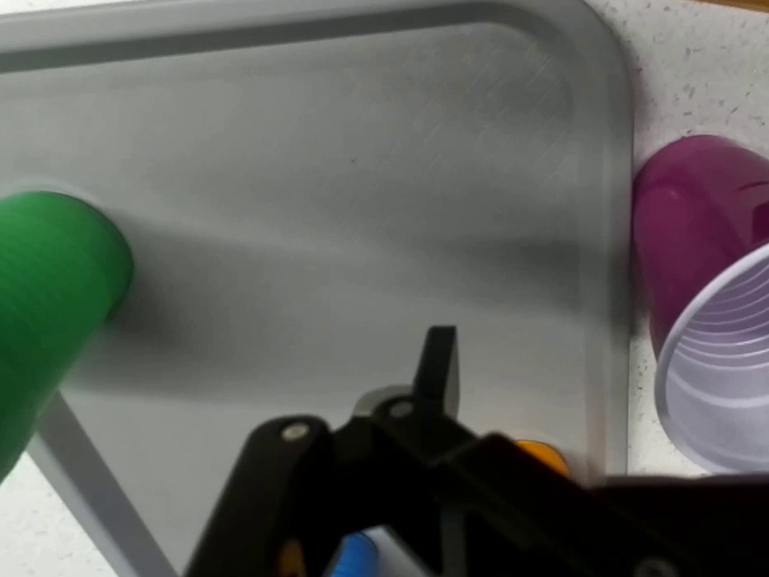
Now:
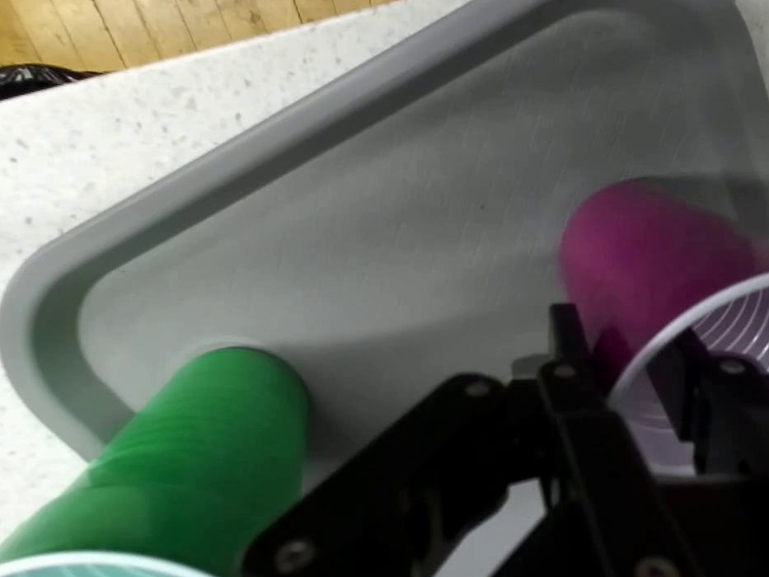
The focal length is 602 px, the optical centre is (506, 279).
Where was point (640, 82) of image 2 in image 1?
[533, 107]
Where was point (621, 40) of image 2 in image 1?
[527, 63]
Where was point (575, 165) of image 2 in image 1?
[452, 157]
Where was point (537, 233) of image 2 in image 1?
[398, 204]
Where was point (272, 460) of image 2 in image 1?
[54, 317]
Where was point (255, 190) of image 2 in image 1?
[134, 59]
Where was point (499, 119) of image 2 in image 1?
[394, 88]
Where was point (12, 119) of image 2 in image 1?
out of view
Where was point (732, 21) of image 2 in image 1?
[622, 88]
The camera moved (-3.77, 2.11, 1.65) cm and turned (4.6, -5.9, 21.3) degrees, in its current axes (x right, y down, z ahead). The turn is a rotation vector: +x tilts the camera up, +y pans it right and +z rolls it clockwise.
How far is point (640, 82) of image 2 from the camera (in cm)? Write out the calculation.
Match in image 1: (533, 107)
Lens distortion: small
Without the rotation = (533, 107) rotated by (-4.6, 5.9, -21.3) degrees = (538, 147)
Parallax in x = 538 − 640 = -102 px
Pixels from centre = 538 − 506 = 32 px
Depth = (focal length × move right − pixels from centre × move ahead) ÷ parallax = (602 × (-3.77) − 32 × 1.65) ÷ (-102) = (-2269.54 − 52.8) ÷ (-102) = -2322.34 ÷ (-102) = 22.8 cm
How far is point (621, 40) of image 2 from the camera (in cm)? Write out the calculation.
Match in image 1: (527, 63)
Lens distortion: small
Without the rotation = (527, 63) rotated by (-4.6, 5.9, -21.3) degrees = (517, 110)
Parallax in x = 517 − 621 = -104 px
Pixels from centre = 517 − 506 = 11 px
Depth = (focal length × move right − pixels from centre × move ahead) ÷ parallax = (602 × (-3.77) − 11 × 1.65) ÷ (-104) = (-2269.54 − 18.15) ÷ (-104) = -2287.69 ÷ (-104) = 22.0 cm
